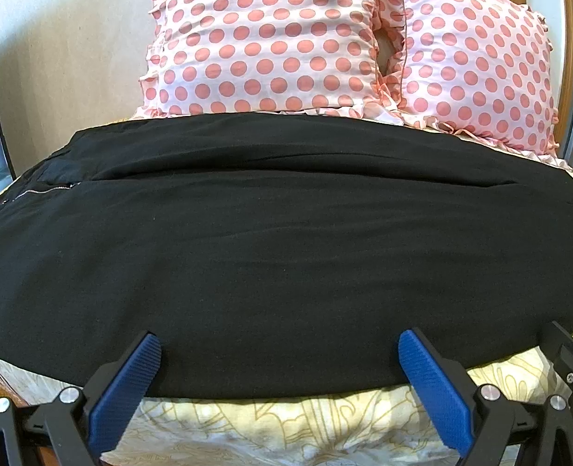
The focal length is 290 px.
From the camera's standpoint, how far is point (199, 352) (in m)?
0.104

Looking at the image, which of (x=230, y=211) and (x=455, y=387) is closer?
(x=455, y=387)

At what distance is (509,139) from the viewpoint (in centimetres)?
42.2

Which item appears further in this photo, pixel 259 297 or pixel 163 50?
pixel 163 50

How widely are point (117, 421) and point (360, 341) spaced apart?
9.5 cm

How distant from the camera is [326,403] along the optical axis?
9.1 cm

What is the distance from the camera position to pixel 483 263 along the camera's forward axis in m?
0.147

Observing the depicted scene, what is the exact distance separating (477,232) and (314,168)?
0.143 metres

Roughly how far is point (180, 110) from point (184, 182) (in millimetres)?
330

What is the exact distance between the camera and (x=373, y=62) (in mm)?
443

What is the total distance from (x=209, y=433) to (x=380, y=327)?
82 millimetres

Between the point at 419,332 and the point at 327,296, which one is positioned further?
the point at 327,296

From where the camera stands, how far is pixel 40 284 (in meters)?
0.126

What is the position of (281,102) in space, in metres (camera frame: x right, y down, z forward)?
(-0.007, -0.221, 0.452)

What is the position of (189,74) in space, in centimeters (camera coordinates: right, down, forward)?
(-16.6, -27.9, 42.8)

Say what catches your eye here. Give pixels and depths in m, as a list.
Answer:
- zipper (45,191): 0.238 m

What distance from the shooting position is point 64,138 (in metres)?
0.604

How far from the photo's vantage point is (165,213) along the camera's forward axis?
0.187 meters
